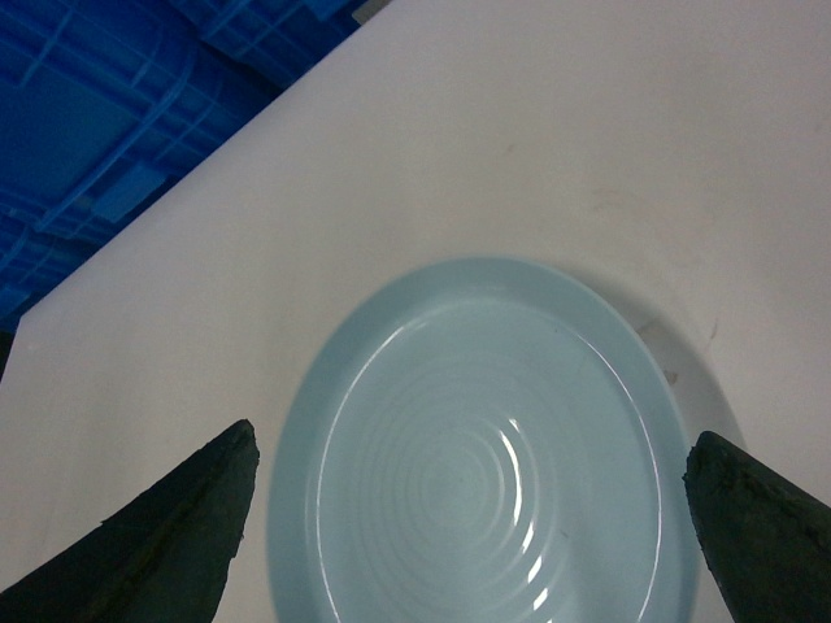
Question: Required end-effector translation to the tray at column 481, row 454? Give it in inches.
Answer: Right 0.5 in / down 2.9 in / forward 2.9 in

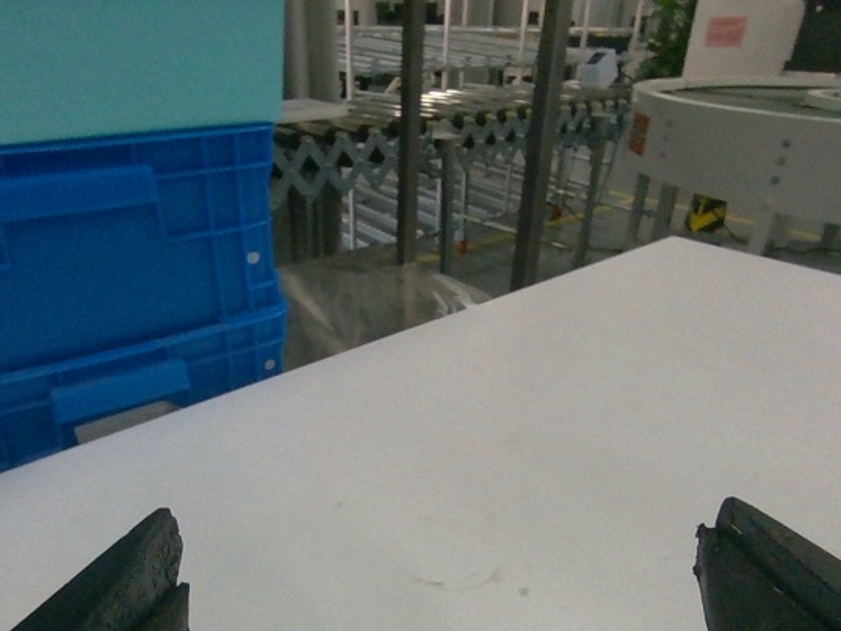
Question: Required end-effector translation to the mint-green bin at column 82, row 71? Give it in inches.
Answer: Left 8.2 in / up 1.6 in / forward 15.0 in

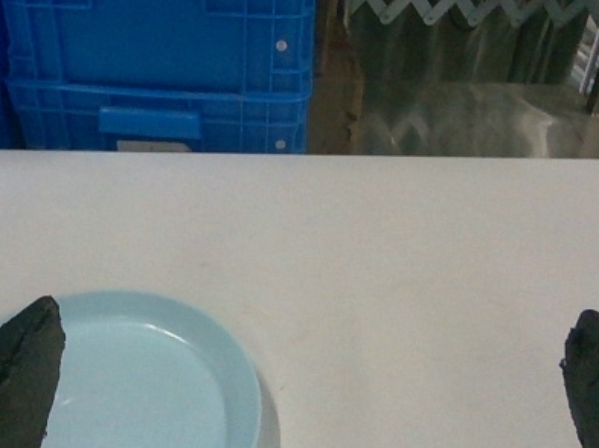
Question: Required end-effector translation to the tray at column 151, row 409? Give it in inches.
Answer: Left 2.8 in / down 8.0 in / forward 6.0 in

